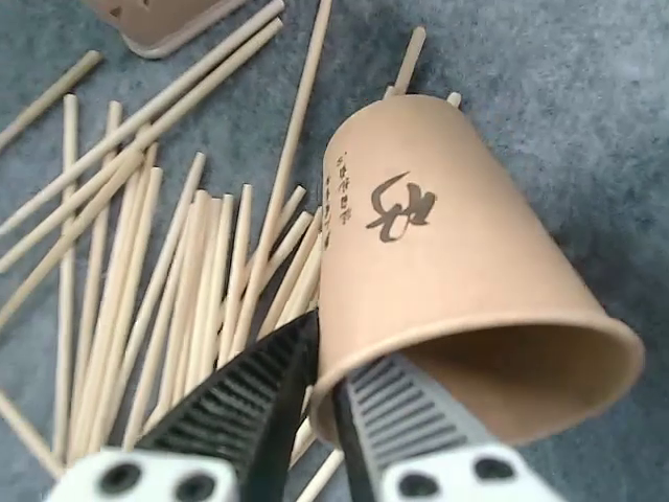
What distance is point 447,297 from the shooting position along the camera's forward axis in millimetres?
94

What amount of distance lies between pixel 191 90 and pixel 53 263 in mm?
106

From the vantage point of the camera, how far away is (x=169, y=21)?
0.219m

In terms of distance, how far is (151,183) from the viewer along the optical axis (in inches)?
8.77

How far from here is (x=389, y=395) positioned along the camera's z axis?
9.4 cm

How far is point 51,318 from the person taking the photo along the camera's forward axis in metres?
0.231

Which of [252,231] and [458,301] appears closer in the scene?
[458,301]

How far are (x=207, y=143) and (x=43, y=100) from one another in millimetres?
87

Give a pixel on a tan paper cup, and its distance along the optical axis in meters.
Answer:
(450,263), 0.101 meters

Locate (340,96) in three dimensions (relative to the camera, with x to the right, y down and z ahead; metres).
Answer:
(0.006, -0.067, 0.215)

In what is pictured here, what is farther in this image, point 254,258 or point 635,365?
point 254,258

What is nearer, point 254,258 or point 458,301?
point 458,301

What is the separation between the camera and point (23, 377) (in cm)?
23.1

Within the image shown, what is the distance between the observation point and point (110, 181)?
22.5 cm

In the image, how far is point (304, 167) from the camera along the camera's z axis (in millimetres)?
216

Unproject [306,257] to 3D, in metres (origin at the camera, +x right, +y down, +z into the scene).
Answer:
(-0.008, 0.006, 0.210)

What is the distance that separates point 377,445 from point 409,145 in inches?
3.34

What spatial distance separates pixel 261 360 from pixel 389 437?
0.118ft
